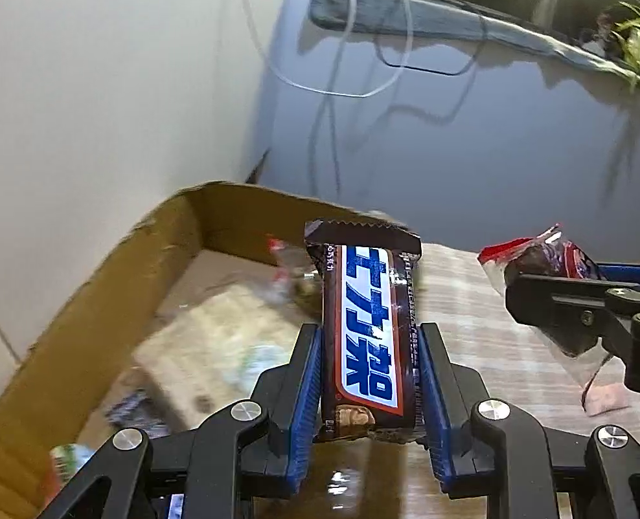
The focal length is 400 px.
<question>Hey, which is nearer the camera, point (287, 64) or point (573, 465)?
A: point (287, 64)
B: point (573, 465)</question>
<answer>B</answer>
<question>How much larger is the depth of point (388, 474) than that of point (565, 466)?
A: 0.067m
B: 0.202m
C: 0.116m</question>
<answer>C</answer>
<question>Estimate depth: point (298, 15).
A: 1.121m
B: 0.531m</question>
<answer>B</answer>
<question>camera to point (629, 156) distance pls
A: 0.943m
B: 0.559m</question>
<answer>B</answer>
<question>Compute the depth of point (101, 123) in camera coordinates.
A: 0.430m
B: 0.217m
C: 0.110m
D: 0.851m</question>
<answer>B</answer>
<question>how far is point (298, 15) from point (629, 156) in real life
A: 1.013m
B: 0.645m</question>
<answer>B</answer>
